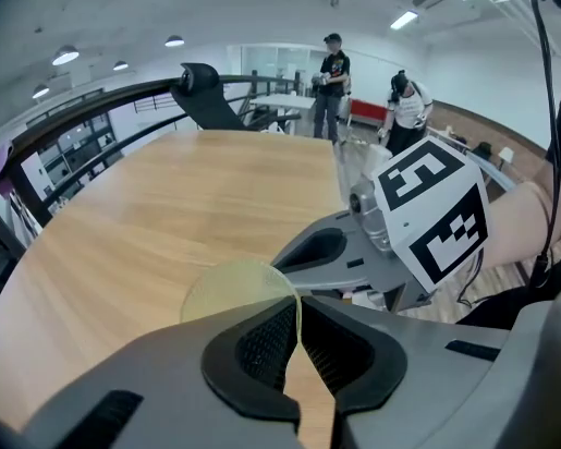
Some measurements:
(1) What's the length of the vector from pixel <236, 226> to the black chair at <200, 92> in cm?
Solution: 93.6 centimeters.
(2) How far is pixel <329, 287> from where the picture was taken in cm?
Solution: 12.1 centimeters.
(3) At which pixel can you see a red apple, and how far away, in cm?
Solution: I don't see any red apple in this image.
